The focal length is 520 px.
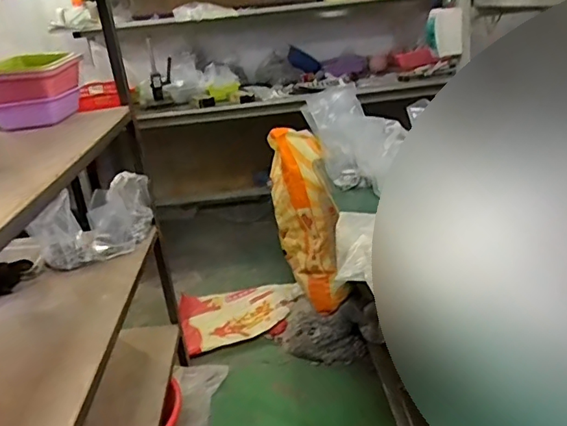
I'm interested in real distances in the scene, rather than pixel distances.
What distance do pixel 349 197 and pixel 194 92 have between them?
67.83 inches

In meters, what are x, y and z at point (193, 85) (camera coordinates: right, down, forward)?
(-0.498, -0.701, 2.856)

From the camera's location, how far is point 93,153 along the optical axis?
1.146 meters

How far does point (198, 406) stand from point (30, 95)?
1.120m

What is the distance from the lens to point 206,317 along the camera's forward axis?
2.282m

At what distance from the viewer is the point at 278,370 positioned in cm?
190.8

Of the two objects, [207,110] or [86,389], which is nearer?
[86,389]

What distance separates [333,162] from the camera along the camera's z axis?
153.0 cm

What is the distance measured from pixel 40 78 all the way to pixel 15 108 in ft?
0.457

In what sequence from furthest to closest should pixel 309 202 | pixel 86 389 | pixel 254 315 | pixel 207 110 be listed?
pixel 207 110 > pixel 254 315 > pixel 309 202 > pixel 86 389

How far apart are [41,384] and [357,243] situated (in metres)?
0.669

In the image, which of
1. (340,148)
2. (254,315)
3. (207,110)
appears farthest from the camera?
(207,110)

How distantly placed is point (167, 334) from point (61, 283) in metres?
0.502

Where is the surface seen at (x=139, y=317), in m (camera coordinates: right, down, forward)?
(-0.644, 0.468, 2.317)

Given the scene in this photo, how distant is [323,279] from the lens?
183.2cm

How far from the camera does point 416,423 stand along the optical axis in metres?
1.415

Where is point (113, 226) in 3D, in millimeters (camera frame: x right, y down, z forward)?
(-502, 39, 1532)

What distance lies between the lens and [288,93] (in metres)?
2.914

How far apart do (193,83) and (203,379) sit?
1.688m

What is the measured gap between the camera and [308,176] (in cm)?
187.2

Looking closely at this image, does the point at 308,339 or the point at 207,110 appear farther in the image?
the point at 207,110

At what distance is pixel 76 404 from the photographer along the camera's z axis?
2.971 feet

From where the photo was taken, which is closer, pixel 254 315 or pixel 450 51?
pixel 450 51
